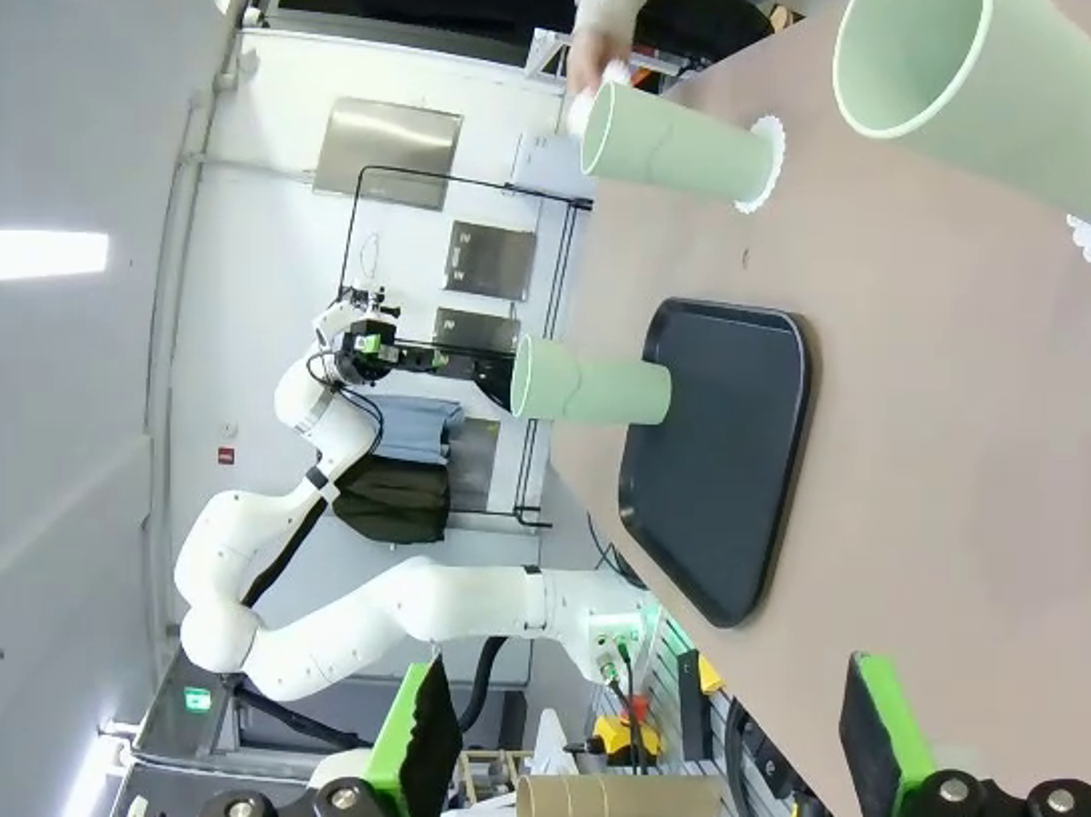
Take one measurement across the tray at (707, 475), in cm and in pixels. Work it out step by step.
Actual span ≈ 26.3 cm
Opposite edges: (684, 592), (740, 307)
Span in the image = √((740 − 684)² + (592 − 307)²) = 290 px
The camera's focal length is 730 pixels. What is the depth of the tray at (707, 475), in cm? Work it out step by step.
Distance = focal length × actual span ÷ span in the image = 730 × 26.3 ÷ 290 = 66.2 cm
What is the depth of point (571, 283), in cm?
435.1
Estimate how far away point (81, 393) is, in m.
2.537
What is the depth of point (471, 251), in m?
4.088
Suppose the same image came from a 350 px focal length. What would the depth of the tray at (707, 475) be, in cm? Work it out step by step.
Distance = focal length × actual span ÷ span in the image = 350 × 26.3 ÷ 290 = 31.7 cm
